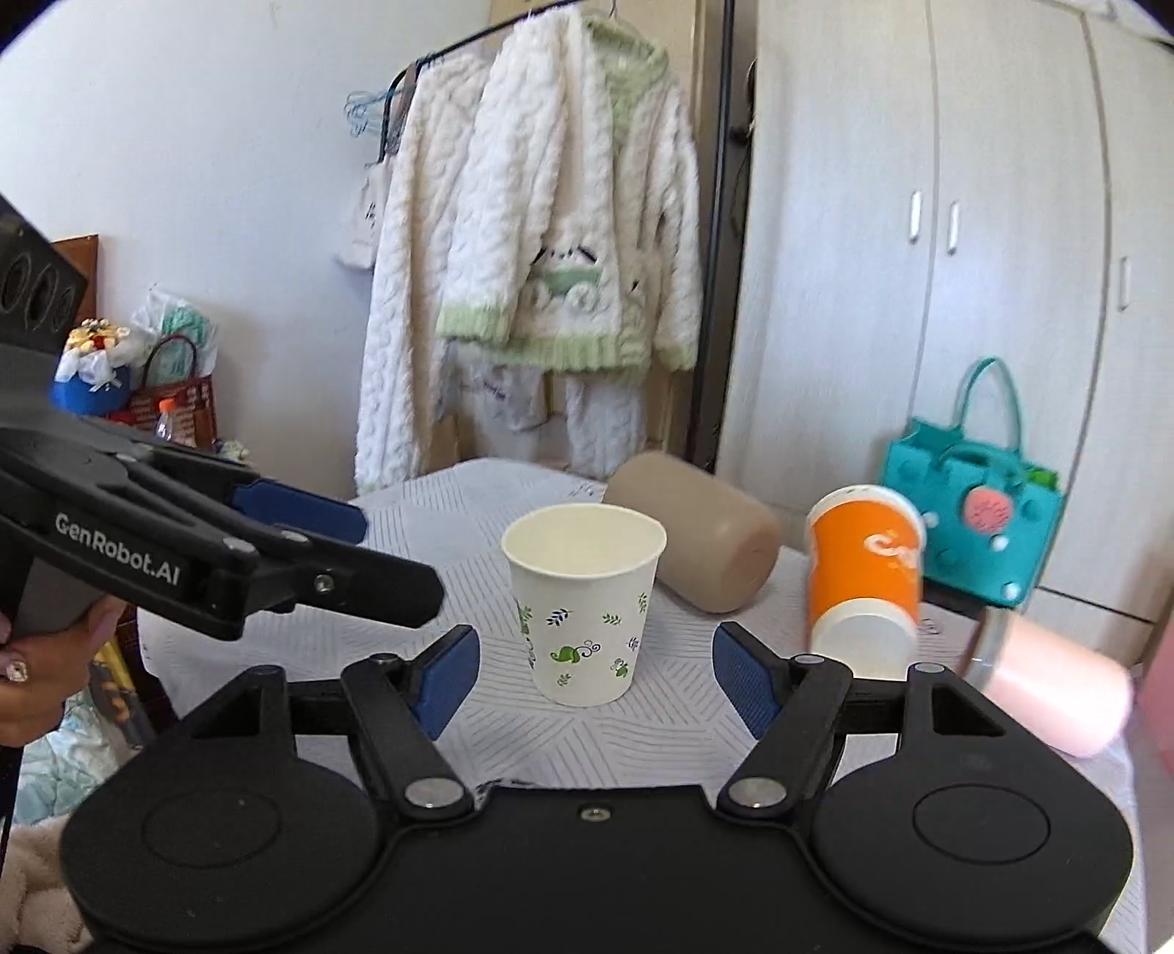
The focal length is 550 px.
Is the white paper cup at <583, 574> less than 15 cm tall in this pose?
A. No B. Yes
B

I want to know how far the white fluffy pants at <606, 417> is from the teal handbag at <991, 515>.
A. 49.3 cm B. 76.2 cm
B

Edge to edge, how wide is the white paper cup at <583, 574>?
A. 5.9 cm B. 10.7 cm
A

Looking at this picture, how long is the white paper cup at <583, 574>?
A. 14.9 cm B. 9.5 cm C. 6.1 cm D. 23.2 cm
B

